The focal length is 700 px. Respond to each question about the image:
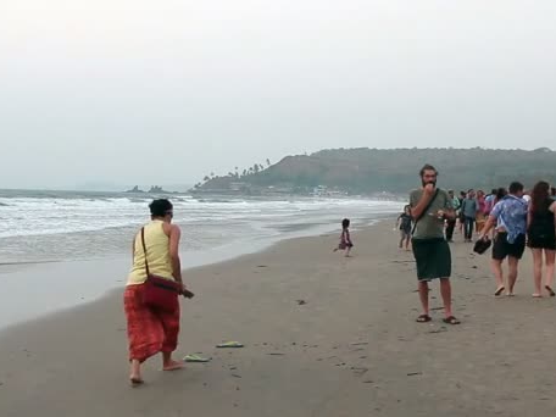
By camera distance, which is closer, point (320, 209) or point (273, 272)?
point (273, 272)

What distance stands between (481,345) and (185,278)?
23.0ft

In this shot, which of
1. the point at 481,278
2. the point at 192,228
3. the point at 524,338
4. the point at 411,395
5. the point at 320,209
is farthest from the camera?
the point at 320,209

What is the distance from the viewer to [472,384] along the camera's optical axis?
16.5 ft

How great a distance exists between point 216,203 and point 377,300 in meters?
61.2

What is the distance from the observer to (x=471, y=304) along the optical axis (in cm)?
857

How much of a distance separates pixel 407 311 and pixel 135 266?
12.2 feet

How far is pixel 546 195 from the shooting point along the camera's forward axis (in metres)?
8.83

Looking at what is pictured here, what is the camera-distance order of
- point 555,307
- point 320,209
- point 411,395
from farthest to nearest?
1. point 320,209
2. point 555,307
3. point 411,395

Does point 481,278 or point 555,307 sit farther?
point 481,278

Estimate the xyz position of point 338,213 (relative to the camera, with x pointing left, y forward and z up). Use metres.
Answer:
(-4.15, 47.80, -0.38)

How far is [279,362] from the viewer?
605 cm

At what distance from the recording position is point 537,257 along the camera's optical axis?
8.85 meters

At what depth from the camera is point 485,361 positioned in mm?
5621

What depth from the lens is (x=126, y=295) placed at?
575cm

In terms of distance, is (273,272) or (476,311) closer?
(476,311)

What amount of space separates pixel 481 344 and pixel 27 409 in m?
3.82

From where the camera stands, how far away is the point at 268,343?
686cm

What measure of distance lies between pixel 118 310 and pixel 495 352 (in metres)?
4.97

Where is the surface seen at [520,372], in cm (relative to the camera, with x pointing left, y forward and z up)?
(-184, 523, -124)

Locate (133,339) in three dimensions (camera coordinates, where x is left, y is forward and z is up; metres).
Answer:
(1.15, 5.59, -1.04)

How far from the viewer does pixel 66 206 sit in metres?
47.7

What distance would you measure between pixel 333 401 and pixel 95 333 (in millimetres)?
3596
